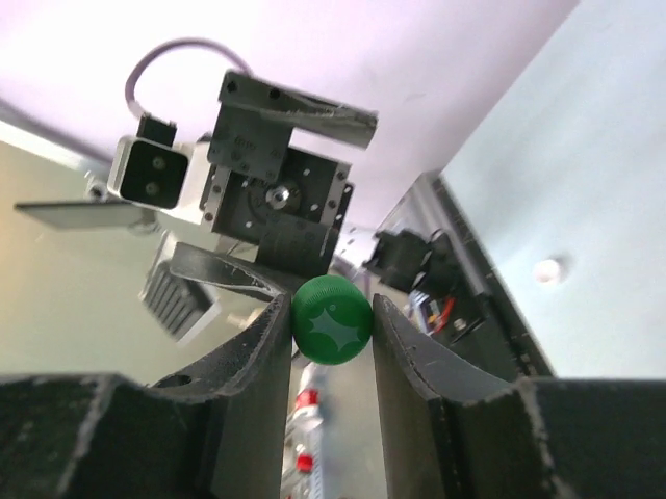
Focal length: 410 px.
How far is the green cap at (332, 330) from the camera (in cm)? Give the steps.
Physical size ≈ 3.0 cm
Edges: (332, 276), (332, 364)
Size in pixels = 364 - 276 = 88 px
Depth = focal length · physical size / size in pixels = 410 · 3.0 / 88 = 14.0 cm
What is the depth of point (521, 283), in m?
0.531
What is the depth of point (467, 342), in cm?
56.8
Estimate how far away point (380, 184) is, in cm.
89.1
